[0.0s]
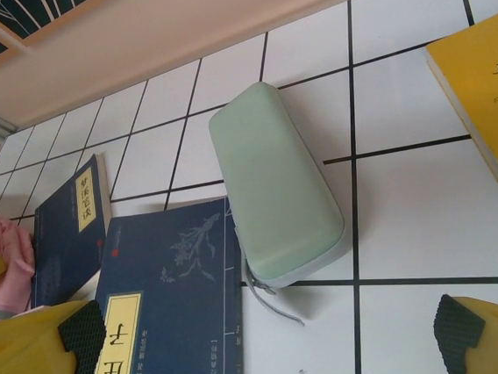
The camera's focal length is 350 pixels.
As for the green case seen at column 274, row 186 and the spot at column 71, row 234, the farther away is the spot at column 71, row 234.
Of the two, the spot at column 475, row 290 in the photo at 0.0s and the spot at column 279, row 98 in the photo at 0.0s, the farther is the spot at column 279, row 98 in the photo at 0.0s.
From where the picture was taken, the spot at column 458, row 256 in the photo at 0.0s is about 207 millimeters away.
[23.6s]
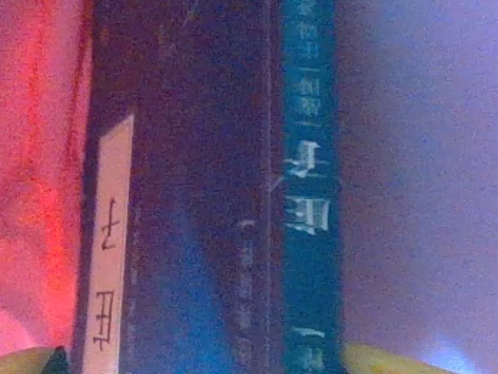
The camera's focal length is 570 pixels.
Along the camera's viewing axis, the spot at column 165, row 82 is 130 millimeters out.
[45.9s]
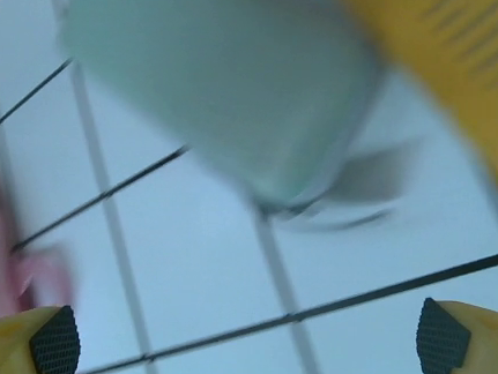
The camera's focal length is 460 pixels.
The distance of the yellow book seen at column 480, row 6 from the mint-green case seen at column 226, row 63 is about 96 millimeters.
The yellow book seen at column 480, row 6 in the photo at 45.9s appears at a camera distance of 162 millimeters.
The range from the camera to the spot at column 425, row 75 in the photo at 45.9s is 171 millimeters.
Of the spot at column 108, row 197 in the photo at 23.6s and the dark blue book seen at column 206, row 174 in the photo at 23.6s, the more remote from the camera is the spot at column 108, row 197 in the photo at 23.6s.
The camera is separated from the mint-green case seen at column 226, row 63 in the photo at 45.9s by 181 millimeters.
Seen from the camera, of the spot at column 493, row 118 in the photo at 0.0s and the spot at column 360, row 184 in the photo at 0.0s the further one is the spot at column 360, row 184 in the photo at 0.0s.
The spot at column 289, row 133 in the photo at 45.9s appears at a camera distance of 167 millimeters.
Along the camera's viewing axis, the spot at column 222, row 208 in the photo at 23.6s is 100 millimeters out.
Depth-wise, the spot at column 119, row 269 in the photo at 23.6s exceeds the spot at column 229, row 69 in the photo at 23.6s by 29 millimeters.
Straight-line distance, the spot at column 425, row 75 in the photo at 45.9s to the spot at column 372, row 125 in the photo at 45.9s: 32 millimeters.
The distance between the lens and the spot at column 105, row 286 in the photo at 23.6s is 140 millimeters.
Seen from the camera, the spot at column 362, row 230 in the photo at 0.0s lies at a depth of 246 millimeters.
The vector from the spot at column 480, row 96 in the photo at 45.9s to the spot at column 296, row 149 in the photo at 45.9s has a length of 67 millimeters.
